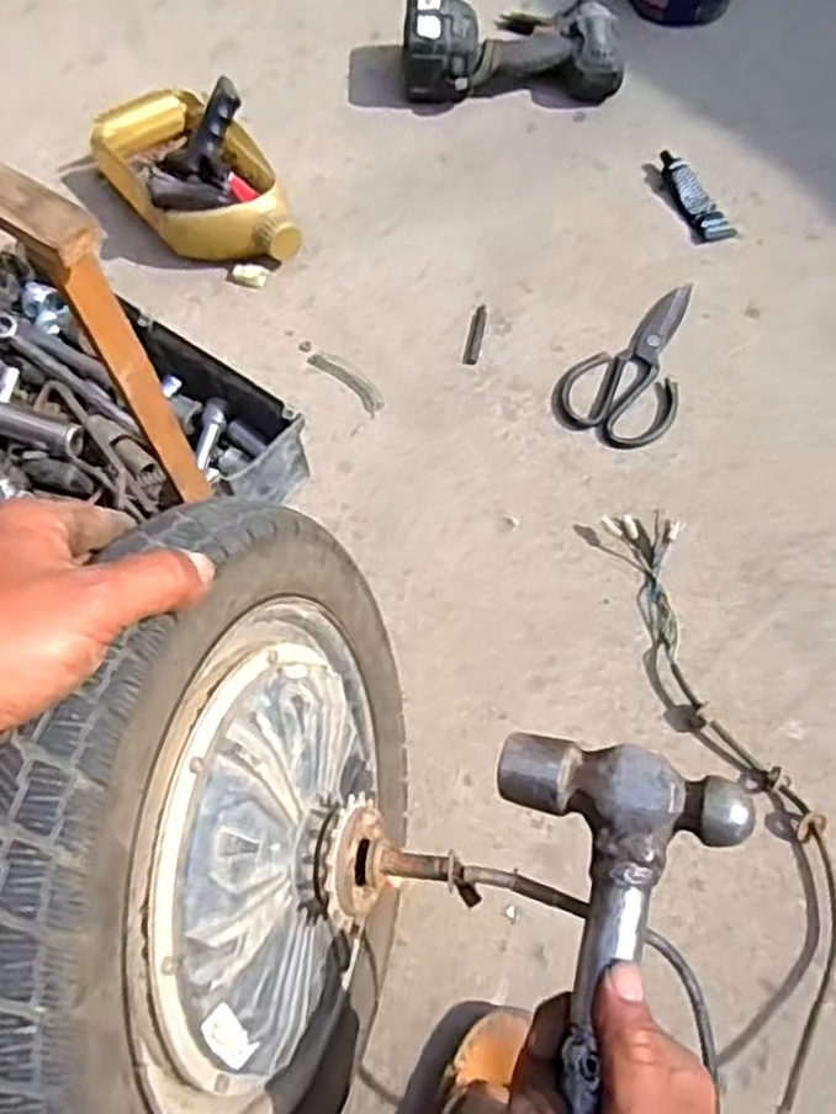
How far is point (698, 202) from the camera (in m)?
0.86
